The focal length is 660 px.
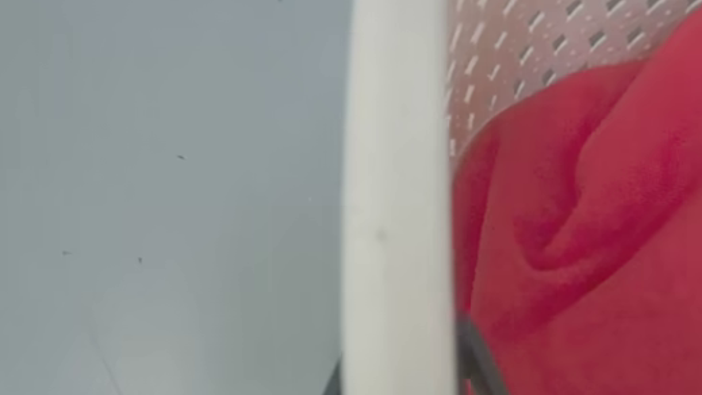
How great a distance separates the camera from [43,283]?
259 mm

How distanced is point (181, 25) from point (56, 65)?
0.166ft

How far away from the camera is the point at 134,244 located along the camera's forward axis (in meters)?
0.261

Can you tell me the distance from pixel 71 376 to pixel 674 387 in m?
0.208

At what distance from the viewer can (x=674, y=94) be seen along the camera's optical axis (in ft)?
0.581

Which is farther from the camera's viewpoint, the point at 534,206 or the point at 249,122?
the point at 249,122

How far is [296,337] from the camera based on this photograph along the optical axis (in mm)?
247

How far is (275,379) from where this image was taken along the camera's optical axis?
245 mm

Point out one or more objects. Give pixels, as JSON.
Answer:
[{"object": "handle", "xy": [390, 246]}]

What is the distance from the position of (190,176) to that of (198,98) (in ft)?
0.100

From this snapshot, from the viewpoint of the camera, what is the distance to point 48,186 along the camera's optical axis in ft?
0.877

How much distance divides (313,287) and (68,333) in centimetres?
9.2

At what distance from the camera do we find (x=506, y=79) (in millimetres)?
196

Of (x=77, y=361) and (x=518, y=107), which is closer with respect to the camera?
(x=518, y=107)

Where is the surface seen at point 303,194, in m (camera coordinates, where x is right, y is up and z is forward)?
(-0.017, 0.001, 0.257)

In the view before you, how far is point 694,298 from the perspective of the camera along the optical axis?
0.490ft

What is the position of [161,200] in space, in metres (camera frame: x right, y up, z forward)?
(-0.071, -0.002, 0.263)

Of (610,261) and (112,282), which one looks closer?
(610,261)
